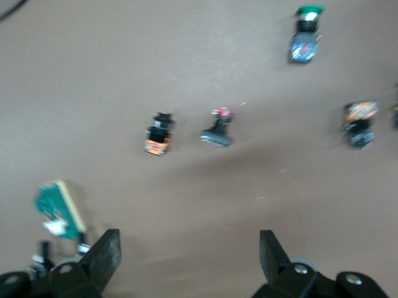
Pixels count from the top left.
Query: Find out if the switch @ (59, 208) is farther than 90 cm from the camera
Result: no
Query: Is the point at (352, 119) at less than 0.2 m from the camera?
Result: no
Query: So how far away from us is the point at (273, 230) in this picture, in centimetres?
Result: 47.6 cm
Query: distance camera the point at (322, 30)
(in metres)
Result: 0.382 m
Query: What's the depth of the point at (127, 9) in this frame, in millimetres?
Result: 410 mm
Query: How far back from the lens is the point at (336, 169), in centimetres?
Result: 43.3 cm
